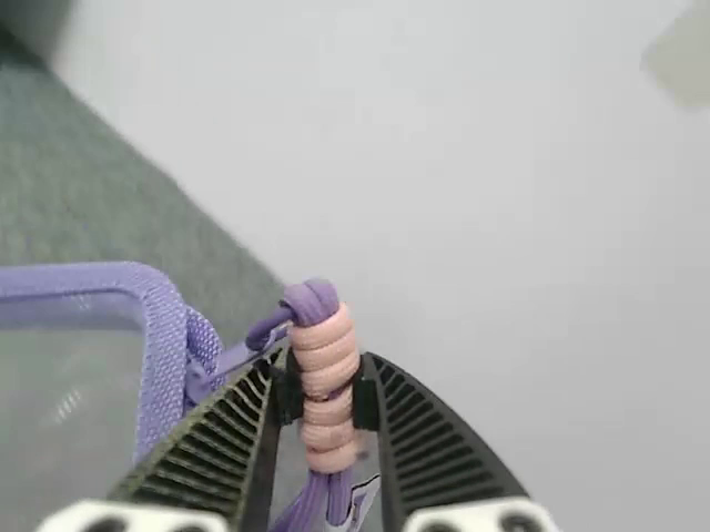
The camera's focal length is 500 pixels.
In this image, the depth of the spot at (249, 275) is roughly 0.47 meters.
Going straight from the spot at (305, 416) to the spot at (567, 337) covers 0.37 meters.
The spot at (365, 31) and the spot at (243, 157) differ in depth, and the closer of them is the spot at (365, 31).
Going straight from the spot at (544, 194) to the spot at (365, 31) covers 0.20 meters.
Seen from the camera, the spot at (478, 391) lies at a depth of 0.48 meters.
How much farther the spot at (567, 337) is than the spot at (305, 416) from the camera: 0.32 meters.
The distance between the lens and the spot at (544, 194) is 0.41 meters.
